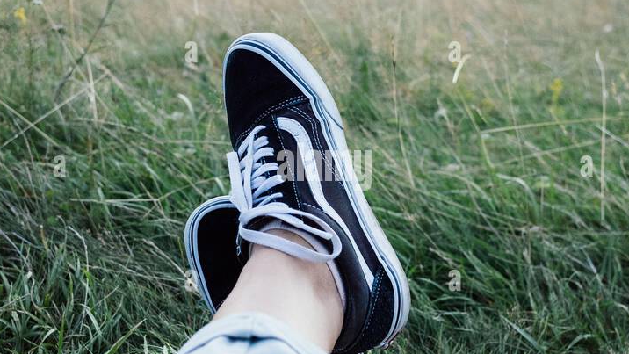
So how far away from us is the white rubber sole at (337, 148) in this picture?
=> Approximately 29.3 inches.
How wide must the gripper open to fit around the black sneaker at (307, 185)?
=> Approximately 3.5 inches.
Depth reading at the black sneaker at (307, 185)?
=> Approximately 27.0 inches.
How distant is the white rubber sole at (337, 148) from the black sneaker at (307, 185)?
=> Approximately 2.7 inches.
